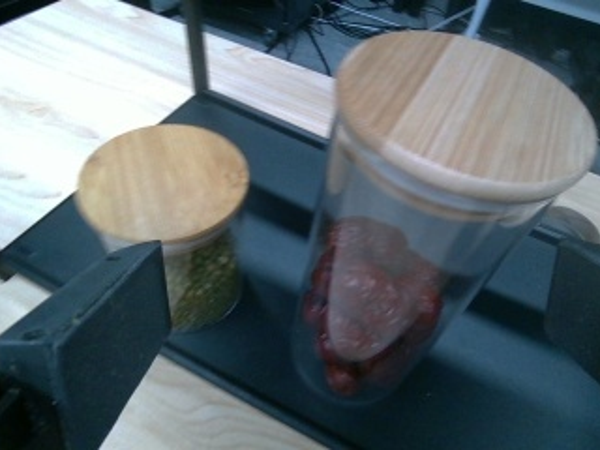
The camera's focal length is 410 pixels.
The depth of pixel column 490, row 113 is 100 mm.
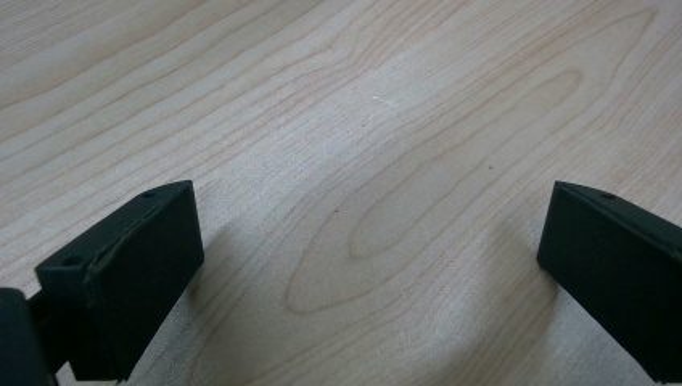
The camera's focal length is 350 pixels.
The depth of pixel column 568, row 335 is 108 mm.
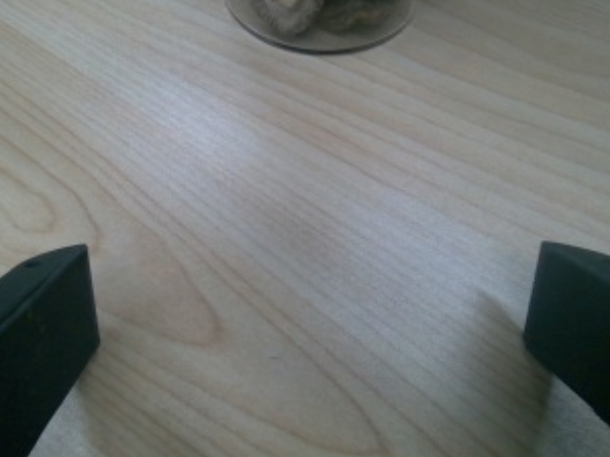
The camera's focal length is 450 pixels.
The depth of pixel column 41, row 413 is 51 mm.
